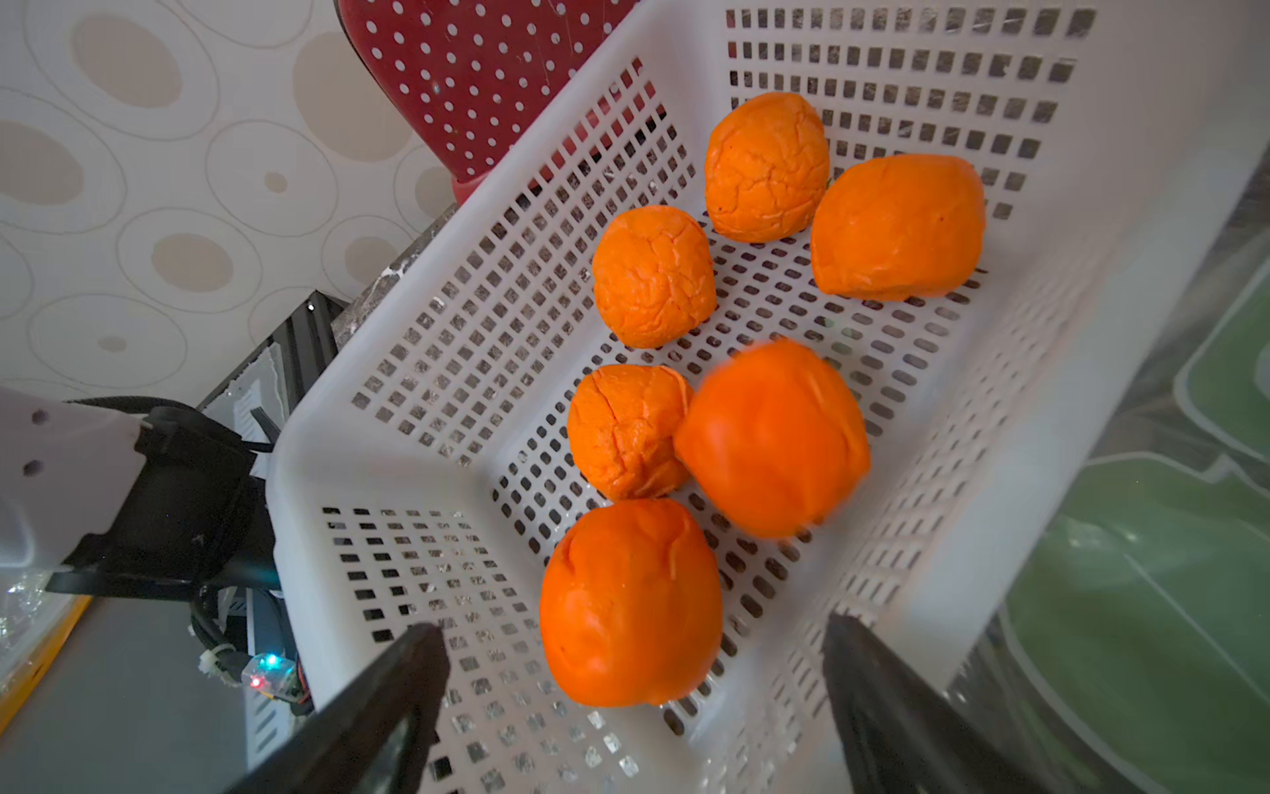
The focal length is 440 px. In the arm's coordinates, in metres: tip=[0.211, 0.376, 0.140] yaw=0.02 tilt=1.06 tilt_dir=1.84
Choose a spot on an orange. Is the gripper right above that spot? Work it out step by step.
Orange: pixel (897, 233)
Going straight down, the gripper lands at: (746, 666)
Error right in the image: about 0.093 m
Error up in the image: about 0.149 m
Image right, in the arm's axes = (cos(yaw), sin(yaw)) = (cos(0.02), sin(0.02)) = (1.000, 0.020)
Image up, in the arm's axes = (-sin(yaw), cos(yaw)) = (-0.020, 1.000)
Move = error right * image right + error up * image up = 0.093 * (1.000, 0.020) + 0.149 * (-0.020, 1.000) = (0.090, 0.151) m
New position = tip + move = (0.211, 0.376) + (0.090, 0.151) = (0.301, 0.527) m
Length of the move = sqrt(0.090^2 + 0.151^2) = 0.176 m
Lined up (within 0.02 m)? 0.176 >= 0.02, so no
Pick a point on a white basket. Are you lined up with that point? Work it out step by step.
White basket: pixel (1104, 111)
Going straight down, the gripper lands at: (746, 666)
Error right in the image: about 0.164 m
Error up in the image: about 0.163 m
Image right, in the arm's axes = (cos(yaw), sin(yaw)) = (cos(0.02), sin(0.02)) = (1.000, 0.020)
Image up, in the arm's axes = (-sin(yaw), cos(yaw)) = (-0.020, 1.000)
Move = error right * image right + error up * image up = 0.164 * (1.000, 0.020) + 0.163 * (-0.020, 1.000) = (0.161, 0.166) m
New position = tip + move = (0.211, 0.376) + (0.161, 0.166) = (0.372, 0.542) m
Length of the move = sqrt(0.161^2 + 0.166^2) = 0.231 m
Lined up (within 0.02 m)? 0.231 >= 0.02, so no
